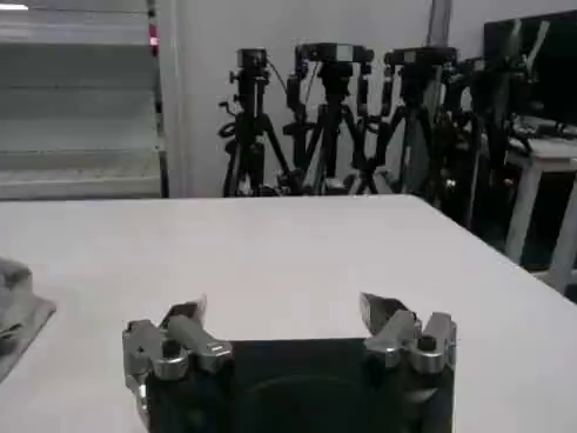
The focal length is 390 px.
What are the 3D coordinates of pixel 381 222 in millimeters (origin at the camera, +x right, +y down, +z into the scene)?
(141, 10, 600)

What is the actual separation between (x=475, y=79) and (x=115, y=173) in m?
1.178

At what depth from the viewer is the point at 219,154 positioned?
157.8cm

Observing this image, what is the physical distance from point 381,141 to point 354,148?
0.117 m

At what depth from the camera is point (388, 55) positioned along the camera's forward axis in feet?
4.432

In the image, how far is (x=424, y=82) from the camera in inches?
48.81

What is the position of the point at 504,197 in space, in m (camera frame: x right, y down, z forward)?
(0.722, -0.065, 1.316)

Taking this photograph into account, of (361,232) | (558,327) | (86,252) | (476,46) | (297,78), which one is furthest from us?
(476,46)

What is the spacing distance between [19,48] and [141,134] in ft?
1.428

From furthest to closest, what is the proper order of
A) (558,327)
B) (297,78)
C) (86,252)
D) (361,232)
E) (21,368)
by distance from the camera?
1. (297,78)
2. (361,232)
3. (86,252)
4. (558,327)
5. (21,368)

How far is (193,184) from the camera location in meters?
1.585

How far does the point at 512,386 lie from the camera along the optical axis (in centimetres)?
29.1

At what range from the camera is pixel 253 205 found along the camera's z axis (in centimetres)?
66.3

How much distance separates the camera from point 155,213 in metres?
0.614

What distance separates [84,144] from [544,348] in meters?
1.386

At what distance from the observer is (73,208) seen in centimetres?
62.8

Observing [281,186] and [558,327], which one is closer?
[558,327]

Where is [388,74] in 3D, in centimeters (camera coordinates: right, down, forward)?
(35.2, -50.0, 139.2)

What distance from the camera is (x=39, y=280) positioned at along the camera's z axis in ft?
1.350

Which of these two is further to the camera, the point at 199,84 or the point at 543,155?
the point at 199,84

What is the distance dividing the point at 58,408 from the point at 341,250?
0.350 metres

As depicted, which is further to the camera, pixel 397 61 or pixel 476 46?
pixel 476 46

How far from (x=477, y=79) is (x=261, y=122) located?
2.595 ft
